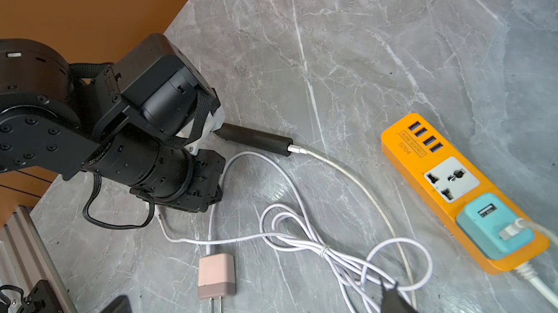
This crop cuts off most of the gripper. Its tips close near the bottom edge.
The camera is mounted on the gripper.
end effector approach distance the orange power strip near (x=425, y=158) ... 20 cm
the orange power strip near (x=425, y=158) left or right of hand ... Right
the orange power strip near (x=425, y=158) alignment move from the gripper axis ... Right 17 cm / down 5 cm
